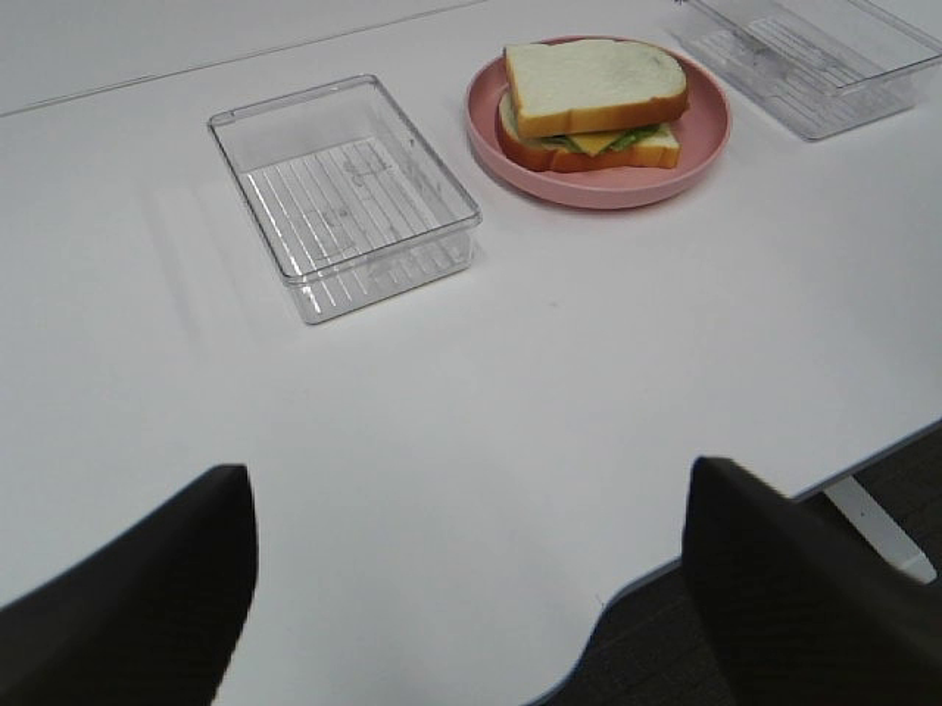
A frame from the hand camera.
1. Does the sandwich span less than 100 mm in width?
no
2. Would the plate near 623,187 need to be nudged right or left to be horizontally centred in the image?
left
